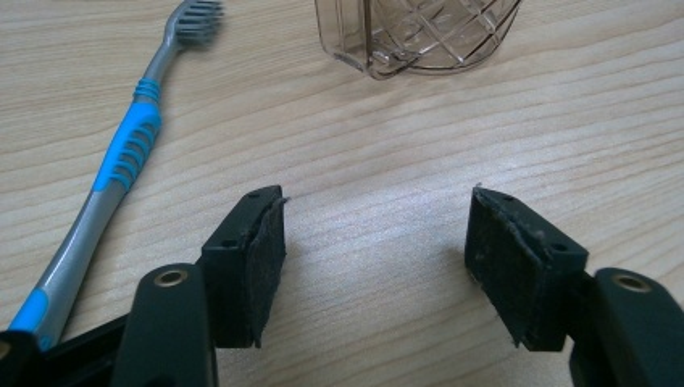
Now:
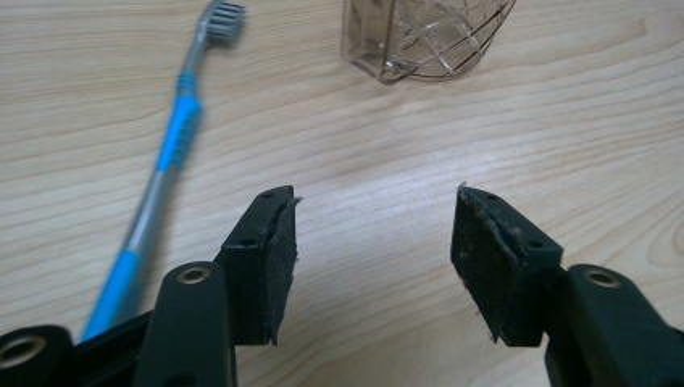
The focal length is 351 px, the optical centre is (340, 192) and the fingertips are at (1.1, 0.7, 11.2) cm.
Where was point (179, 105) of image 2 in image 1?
[130, 114]
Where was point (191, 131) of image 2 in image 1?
[140, 143]
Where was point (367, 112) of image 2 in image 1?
[358, 113]
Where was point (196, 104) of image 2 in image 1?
[152, 112]
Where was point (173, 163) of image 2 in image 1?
[114, 182]
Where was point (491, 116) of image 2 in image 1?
[514, 113]
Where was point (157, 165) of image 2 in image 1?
[93, 185]
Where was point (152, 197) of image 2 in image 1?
[84, 225]
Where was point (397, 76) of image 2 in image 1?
[393, 69]
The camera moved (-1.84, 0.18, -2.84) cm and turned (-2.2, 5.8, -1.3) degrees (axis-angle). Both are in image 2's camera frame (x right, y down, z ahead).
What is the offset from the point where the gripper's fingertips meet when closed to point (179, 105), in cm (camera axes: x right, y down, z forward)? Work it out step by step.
In image 1: (130, 114)
Lens distortion: small
Corrected for the turn = (130, 114) rotated by (2.2, -5.8, 1.3) degrees = (78, 88)
Parallax in x = 78 − 179 = -101 px
Pixels from centre = 78 − 340 = -262 px
Depth = (focal length × move right − pixels from centre × move ahead) ÷ parallax = (351 × (-1.84) − (-262) × (-2.84)) ÷ (-101) = (-645.84 − 744.08) ÷ (-101) = -1389.92 ÷ (-101) = 13.8 cm
Right of the camera = (x − centre x) × depth ÷ focal length = (179 − 340) × 13.8 ÷ 351 = -6.3 cm
Down from the camera = (y − centre y) × depth ÷ focal length = (105 − 192) × 13.8 ÷ 351 = -3.4 cm
Offset = (right, down, depth) − fingertips = (-6.3, -3.4, 13.8) − (1.1, 0.7, 11.2) = (-7.4, -4.1, 2.6) cm
If I closed now, would that point be between the fingertips? no
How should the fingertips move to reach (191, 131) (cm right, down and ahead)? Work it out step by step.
In image 1: (140, 143)
Lens distortion: small
Corrected for the turn = (140, 143) rotated by (2.2, -5.8, 1.3) degrees = (90, 120)
Parallax in x = 90 − 191 = -101 px
Pixels from centre = 90 − 340 = -250 px
Depth = (focal length × move right − pixels from centre × move ahead) ÷ parallax = (351 × (-1.84) − (-250) × (-2.84)) ÷ (-101) = (-645.84 − 710) ÷ (-101) = -1355.84 ÷ (-101) = 13.4 cm
Right of the camera = (x − centre x) × depth ÷ focal length = (191 − 340) × 13.4 ÷ 351 = -5.7 cm
Down from the camera = (y − centre y) × depth ÷ focal length = (131 − 192) × 13.4 ÷ 351 = -2.3 cm
Offset = (right, down, depth) − fingertips = (-5.7, -2.3, 13.4) − (1.1, 0.7, 11.2) = (-6.8, -3.0, 2.2) cm
If I closed now, would that point be between the fingertips? no
